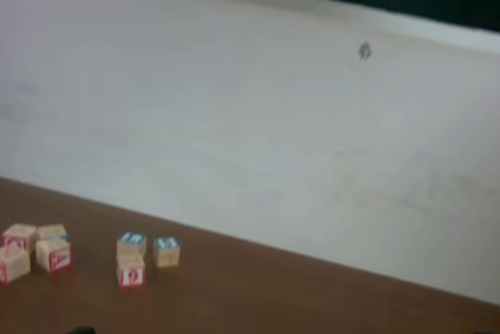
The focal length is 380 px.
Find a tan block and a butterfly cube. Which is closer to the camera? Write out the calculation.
Tan block: pixel (8, 261), depth ≈ 44.1 cm
Butterfly cube: pixel (19, 236), depth ≈ 48.9 cm
Compare the depths: 44.1 < 48.9
Closer to the camera: tan block
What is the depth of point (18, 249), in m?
0.46
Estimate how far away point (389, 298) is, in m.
0.59
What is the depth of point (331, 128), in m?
0.58
